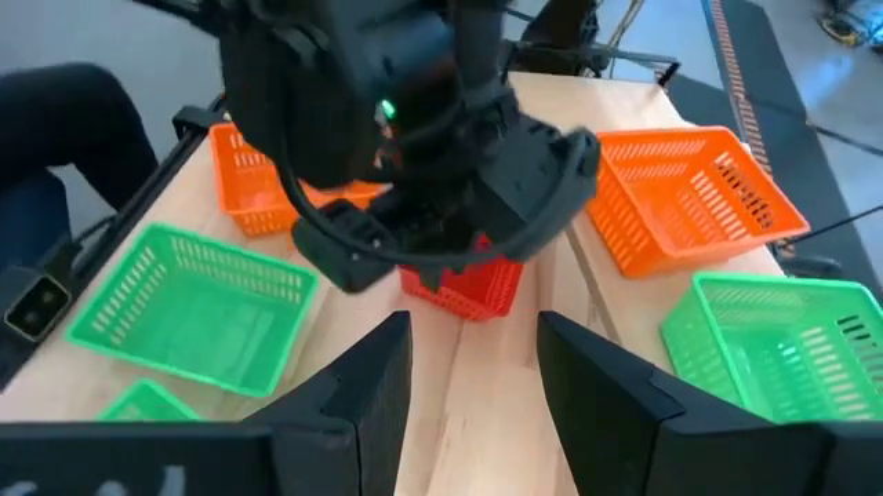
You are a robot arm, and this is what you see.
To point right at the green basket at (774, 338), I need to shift 255 millimeters to the right and 133 millimeters down.
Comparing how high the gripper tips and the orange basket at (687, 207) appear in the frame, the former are lower.
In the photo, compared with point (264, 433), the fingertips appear higher.
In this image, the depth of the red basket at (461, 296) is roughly 423 millimeters.
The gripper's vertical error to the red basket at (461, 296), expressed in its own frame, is 134 millimeters down.
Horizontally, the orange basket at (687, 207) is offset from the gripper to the right.
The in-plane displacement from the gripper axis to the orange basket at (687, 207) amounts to 215 millimeters to the right and 50 millimeters down.
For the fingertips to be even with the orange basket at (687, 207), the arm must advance 300 millimeters.
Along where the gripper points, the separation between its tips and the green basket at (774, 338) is 210 millimeters.
